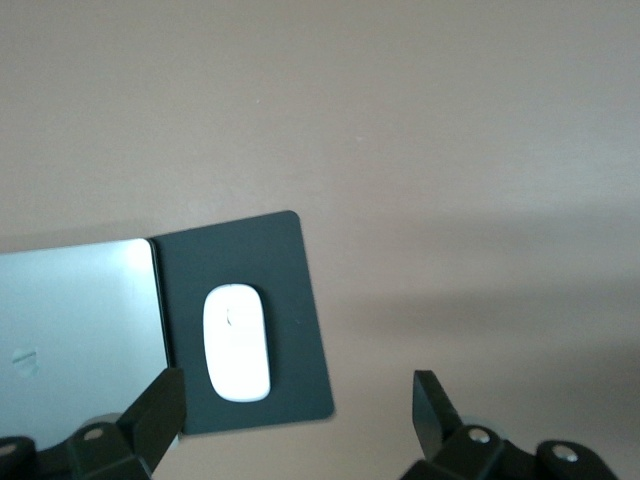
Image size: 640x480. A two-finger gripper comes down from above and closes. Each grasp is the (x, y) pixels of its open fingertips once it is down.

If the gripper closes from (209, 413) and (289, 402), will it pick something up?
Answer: No

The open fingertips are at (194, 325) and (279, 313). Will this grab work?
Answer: Yes

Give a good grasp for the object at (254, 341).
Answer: [[200, 345], [279, 340]]

